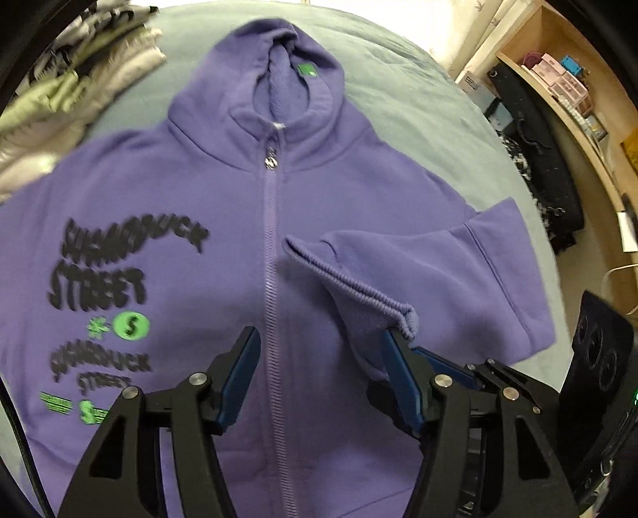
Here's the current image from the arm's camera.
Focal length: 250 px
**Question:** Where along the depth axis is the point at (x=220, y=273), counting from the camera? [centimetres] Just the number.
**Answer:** 15.8

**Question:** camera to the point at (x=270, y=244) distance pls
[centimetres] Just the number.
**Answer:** 17.5

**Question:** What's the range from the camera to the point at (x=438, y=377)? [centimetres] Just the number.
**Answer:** 7.2

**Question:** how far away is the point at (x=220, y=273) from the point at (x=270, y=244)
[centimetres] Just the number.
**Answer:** 4.2

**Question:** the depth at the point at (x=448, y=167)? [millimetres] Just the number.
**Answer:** 301

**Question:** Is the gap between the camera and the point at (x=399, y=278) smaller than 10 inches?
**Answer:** yes

